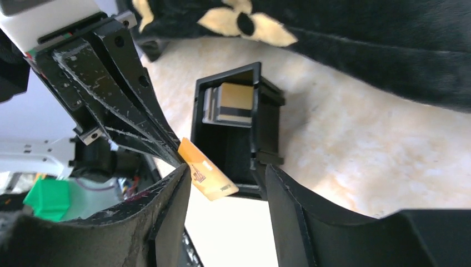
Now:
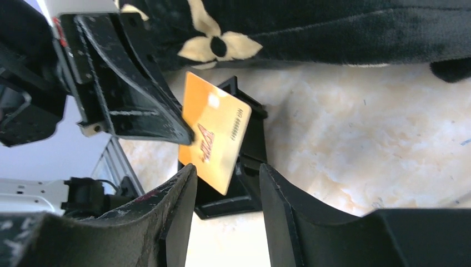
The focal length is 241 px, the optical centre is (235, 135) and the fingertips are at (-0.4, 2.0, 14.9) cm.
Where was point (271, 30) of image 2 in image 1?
[312, 29]
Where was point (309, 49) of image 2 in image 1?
[352, 65]
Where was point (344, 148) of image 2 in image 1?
[358, 156]
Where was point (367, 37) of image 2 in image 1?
[420, 76]
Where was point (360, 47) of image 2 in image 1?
[410, 83]
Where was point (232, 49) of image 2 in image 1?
[261, 32]
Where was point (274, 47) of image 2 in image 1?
[311, 48]
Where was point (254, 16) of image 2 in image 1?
[296, 9]
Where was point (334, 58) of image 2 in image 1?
[378, 83]
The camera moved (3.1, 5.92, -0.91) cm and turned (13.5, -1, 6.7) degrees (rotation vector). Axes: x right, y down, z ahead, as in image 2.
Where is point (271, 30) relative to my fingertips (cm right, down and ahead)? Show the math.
In image 1: (312, 29)
Lens distortion: small
Corrected for the turn = (312, 29) rotated by (-13.5, 1, -6.7) degrees = (302, 83)
Shift in y = 83 - 30 = 53 px
Pixels from centre = 83 - 135 = -52 px
Depth = (focal length · move down - pixels from centre · move ahead) / shift = (241 · 5.92 - (-52) · (-0.91)) / 53 = (1426.72 - 47.32) / 53 = 1379.4 / 53 = 26.0 cm
Right of the camera = (x - centre x) · depth / focal length = (271 - 235) · 26.0 / 241 = 3.9 cm
Down from the camera = (y - centre y) · depth / focal length = (30 - 135) · 26.0 / 241 = -11.3 cm
Offset = (right, down, depth) - fingertips = (3.9, -11.3, 26.0) - (-0.4, 2.0, 14.9) = (4.3, -13.3, 11.1) cm
Between the fingers? no
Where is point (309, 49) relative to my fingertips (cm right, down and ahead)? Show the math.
In image 1: (352, 65)
Lens distortion: small
Corrected for the turn = (352, 65) rotated by (-13.5, 1, -6.7) degrees = (346, 110)
Shift in y = 110 - 49 = 61 px
Pixels from centre = 110 - 135 = -25 px
Depth = (focal length · move down - pixels from centre · move ahead) / shift = (241 · 5.92 - (-25) · (-0.91)) / 61 = (1426.72 - 22.75) / 61 = 1403.97 / 61 = 23.0 cm
Right of the camera = (x - centre x) · depth / focal length = (309 - 235) · 23.0 / 241 = 7.1 cm
Down from the camera = (y - centre y) · depth / focal length = (49 - 135) · 23.0 / 241 = -8.2 cm
Offset = (right, down, depth) - fingertips = (7.1, -8.2, 23.0) - (-0.4, 2.0, 14.9) = (7.5, -10.2, 8.1) cm
Between the fingers? no
